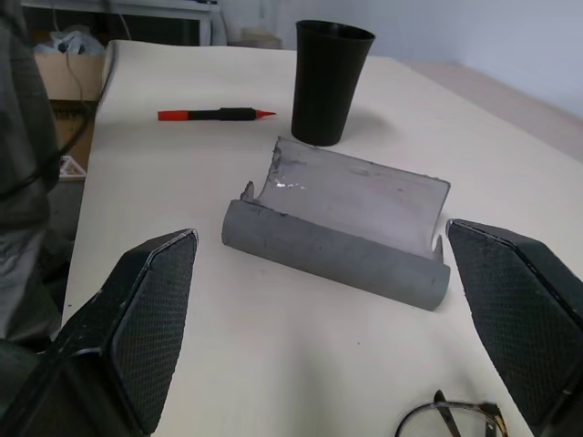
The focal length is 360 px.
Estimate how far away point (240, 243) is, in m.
0.252
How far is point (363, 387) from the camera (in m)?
0.188
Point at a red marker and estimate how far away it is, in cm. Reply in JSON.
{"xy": [225, 114], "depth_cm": 42.8}
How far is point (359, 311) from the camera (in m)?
0.229
